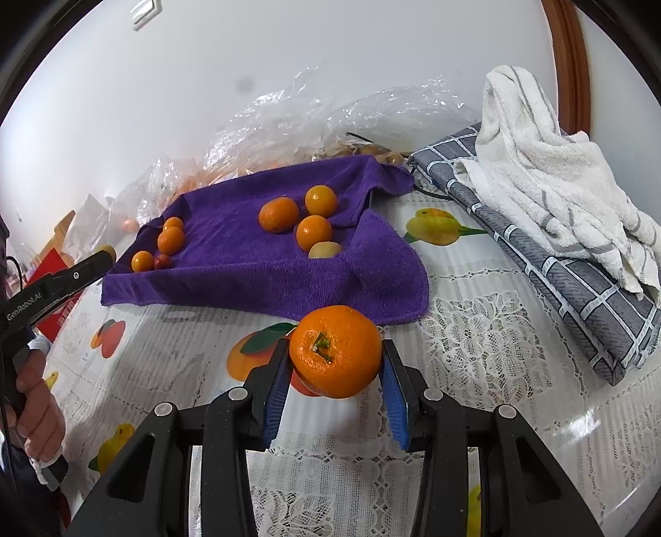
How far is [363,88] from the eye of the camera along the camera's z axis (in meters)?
0.30

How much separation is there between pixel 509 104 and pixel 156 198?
1.777ft

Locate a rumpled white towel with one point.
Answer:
(544, 165)

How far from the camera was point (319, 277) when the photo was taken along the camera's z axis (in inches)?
6.11

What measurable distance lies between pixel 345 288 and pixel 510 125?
0.22 meters

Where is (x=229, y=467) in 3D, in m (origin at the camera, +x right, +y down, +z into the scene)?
(-0.026, 0.045, 0.046)

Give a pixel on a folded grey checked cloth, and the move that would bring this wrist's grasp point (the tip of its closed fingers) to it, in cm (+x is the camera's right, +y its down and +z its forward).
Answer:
(548, 264), offset (14.1, -4.8, -0.3)

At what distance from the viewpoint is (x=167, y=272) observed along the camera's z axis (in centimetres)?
19.2

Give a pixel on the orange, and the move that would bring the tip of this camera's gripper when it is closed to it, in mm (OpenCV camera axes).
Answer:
(336, 350), offset (-1, -10, -33)

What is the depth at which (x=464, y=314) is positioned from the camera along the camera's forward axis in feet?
0.49

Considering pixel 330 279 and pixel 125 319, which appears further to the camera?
pixel 125 319

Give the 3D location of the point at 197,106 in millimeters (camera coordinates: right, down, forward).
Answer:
(-272, -345, 359)

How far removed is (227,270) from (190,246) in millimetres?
151

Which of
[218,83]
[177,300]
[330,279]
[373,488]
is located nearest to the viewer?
[373,488]

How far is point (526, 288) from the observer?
148 mm

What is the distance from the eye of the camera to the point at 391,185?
0.883ft

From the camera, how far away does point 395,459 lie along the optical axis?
9.8cm

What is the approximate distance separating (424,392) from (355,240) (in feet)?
0.36

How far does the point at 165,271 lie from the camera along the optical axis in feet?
0.64

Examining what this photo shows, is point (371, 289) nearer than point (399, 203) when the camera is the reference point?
Yes
